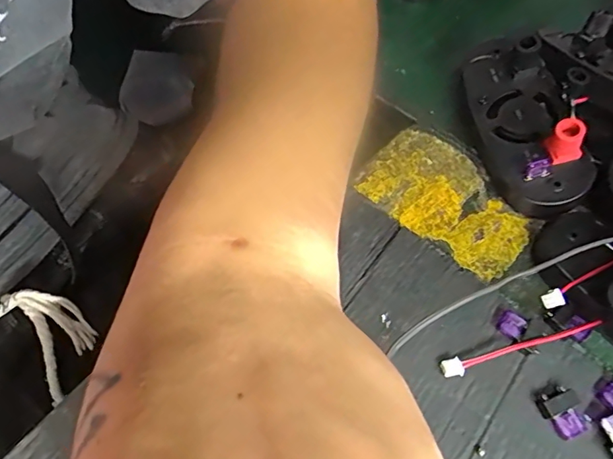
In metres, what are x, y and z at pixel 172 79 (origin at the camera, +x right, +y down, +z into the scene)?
(-0.373, -0.417, 1.304)

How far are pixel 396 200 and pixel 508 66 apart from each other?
0.355 feet

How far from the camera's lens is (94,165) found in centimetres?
34.2

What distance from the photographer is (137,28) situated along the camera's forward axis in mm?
1414

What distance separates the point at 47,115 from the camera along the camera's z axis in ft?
1.063

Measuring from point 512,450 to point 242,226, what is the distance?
0.545 feet

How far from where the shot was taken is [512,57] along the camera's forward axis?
0.929ft

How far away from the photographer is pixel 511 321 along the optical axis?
0.233m

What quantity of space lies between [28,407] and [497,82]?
0.352m

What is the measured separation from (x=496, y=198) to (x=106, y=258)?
0.839 ft

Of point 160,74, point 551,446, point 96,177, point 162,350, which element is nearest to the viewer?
point 162,350

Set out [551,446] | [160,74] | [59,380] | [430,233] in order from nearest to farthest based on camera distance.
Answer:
[551,446] < [430,233] < [59,380] < [160,74]

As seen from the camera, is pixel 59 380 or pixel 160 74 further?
pixel 160 74

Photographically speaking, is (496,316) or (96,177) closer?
(496,316)

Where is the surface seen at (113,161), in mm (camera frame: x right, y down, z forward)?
(-146, -51, 354)

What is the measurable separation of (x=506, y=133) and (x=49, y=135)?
29.7 centimetres

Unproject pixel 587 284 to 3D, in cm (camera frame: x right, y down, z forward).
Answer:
(13.7, 2.7, 23.8)

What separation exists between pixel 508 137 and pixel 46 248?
0.303 metres

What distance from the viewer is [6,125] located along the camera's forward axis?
0.951 ft

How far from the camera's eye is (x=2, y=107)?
0.291 metres

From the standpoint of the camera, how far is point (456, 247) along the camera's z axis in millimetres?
259

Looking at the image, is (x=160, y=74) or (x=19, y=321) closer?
(x=19, y=321)

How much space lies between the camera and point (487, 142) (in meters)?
0.280
